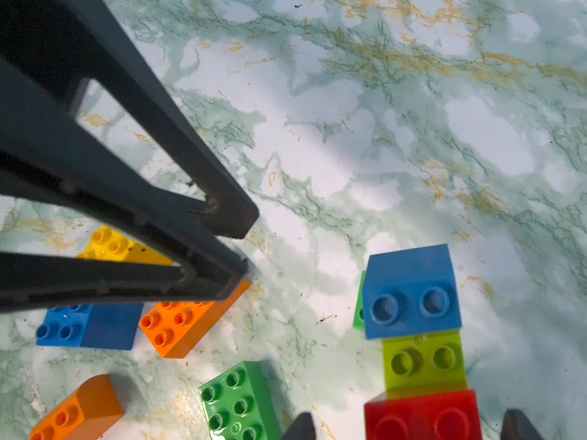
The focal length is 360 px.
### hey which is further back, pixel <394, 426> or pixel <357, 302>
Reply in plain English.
Pixel <357, 302>, it's more distant.

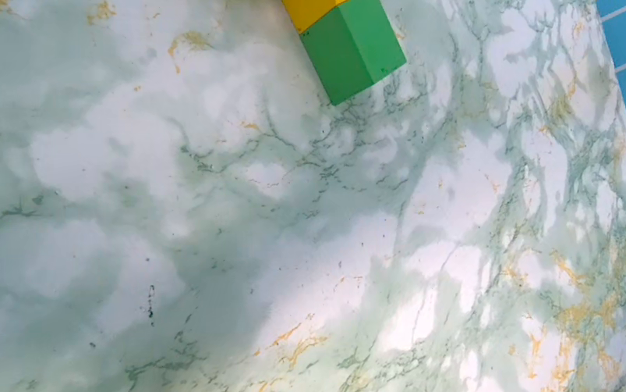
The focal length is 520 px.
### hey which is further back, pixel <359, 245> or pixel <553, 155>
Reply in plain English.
Pixel <553, 155>, it's more distant.

